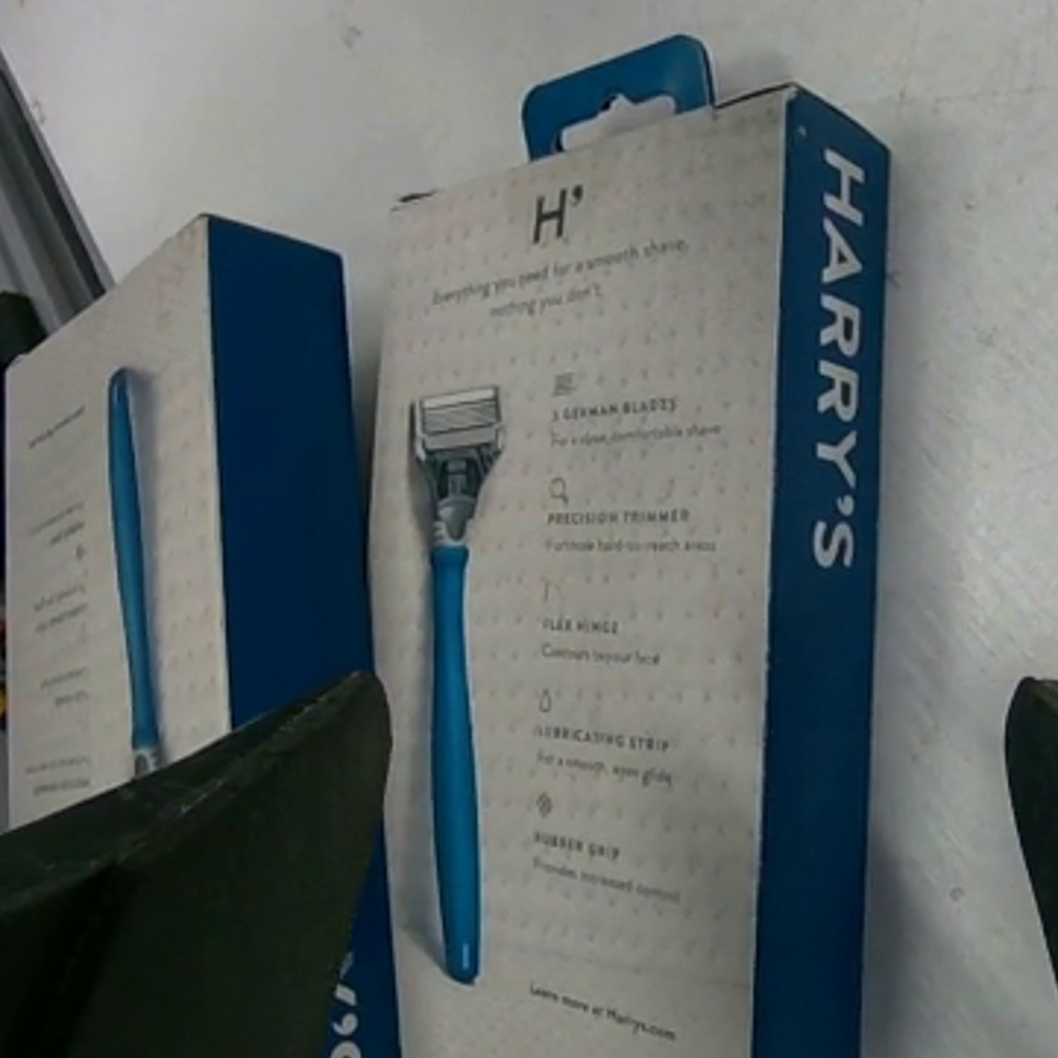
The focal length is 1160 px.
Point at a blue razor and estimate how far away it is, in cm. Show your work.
Position in the image: (452, 426)
Edges: (458, 394), (458, 980)
Apparent size = 980 − 394 = 586 px
Real size ≈ 11.7 cm
Distance = focal length × real size ÷ apparent size = 1160 × 11.7 ÷ 586 = 23.2 cm
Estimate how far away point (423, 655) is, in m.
0.24
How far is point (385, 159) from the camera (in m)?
0.32
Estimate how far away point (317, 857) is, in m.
0.12
